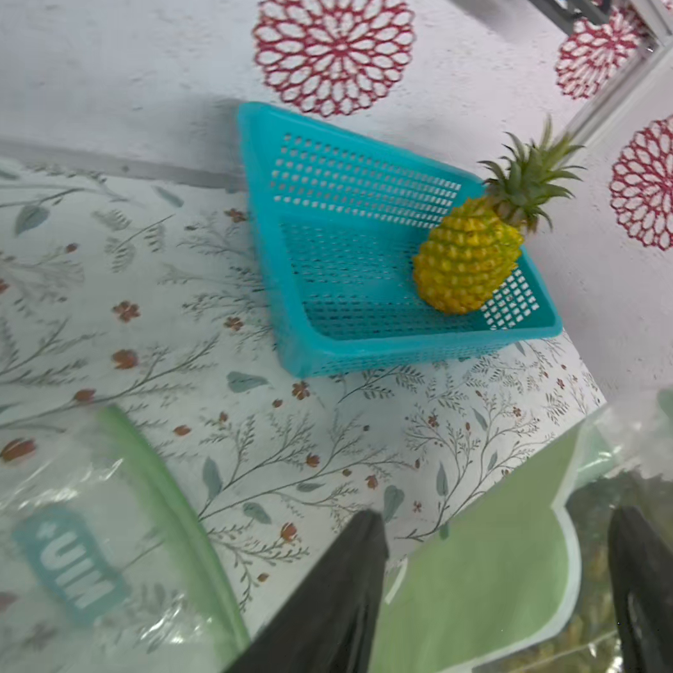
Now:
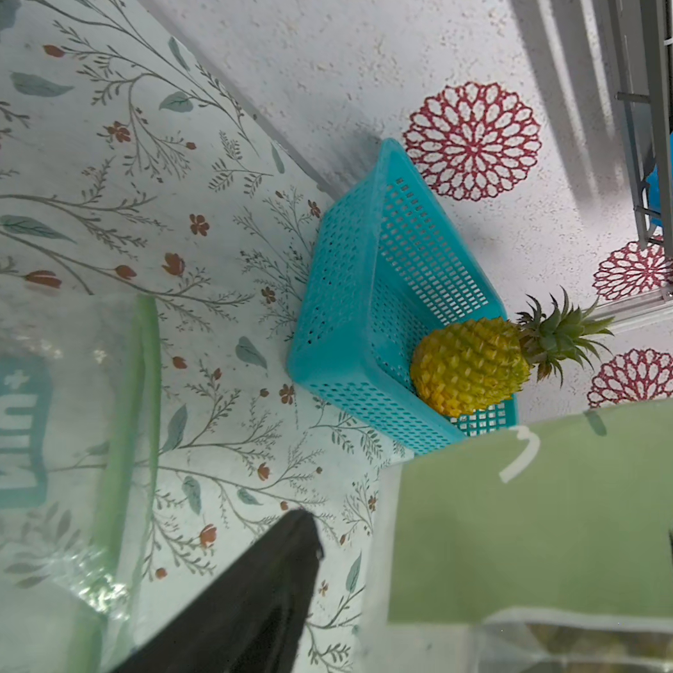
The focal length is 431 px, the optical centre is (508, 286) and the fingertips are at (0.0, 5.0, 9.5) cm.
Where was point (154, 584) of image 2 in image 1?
[261, 587]
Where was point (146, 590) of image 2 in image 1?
[257, 594]
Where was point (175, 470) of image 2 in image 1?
[230, 507]
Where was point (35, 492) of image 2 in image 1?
[118, 591]
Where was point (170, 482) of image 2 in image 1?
[231, 517]
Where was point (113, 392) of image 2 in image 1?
[134, 490]
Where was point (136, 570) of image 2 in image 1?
[237, 594]
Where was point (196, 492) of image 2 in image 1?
[258, 510]
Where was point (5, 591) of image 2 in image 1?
[142, 658]
